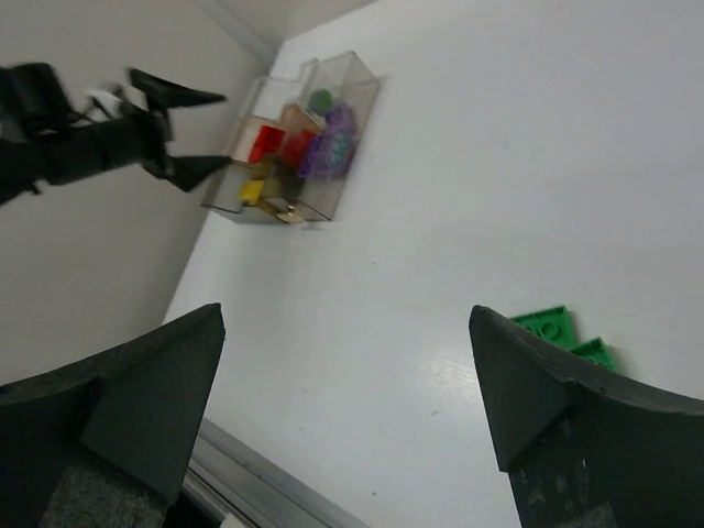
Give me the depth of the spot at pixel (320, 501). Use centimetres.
41.1
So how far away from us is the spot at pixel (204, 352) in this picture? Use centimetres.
13.1
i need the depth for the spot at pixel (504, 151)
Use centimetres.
42.9
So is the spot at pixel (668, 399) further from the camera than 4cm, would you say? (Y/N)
Y
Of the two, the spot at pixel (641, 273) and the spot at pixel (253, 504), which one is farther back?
spot at pixel (253, 504)
